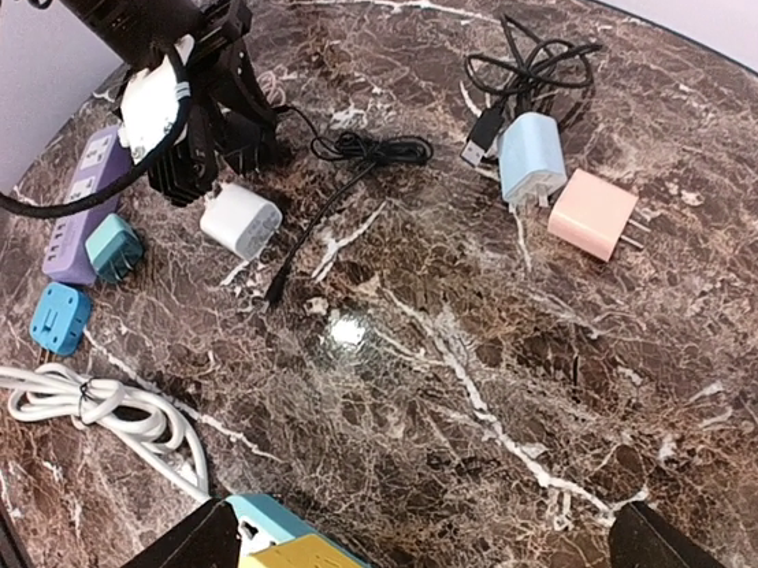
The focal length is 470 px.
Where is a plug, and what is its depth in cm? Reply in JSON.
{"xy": [530, 149], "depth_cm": 25.8}
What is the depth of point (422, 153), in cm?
32.0
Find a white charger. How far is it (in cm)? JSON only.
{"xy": [241, 219], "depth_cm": 29.5}
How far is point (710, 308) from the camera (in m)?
0.248
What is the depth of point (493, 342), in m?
0.264
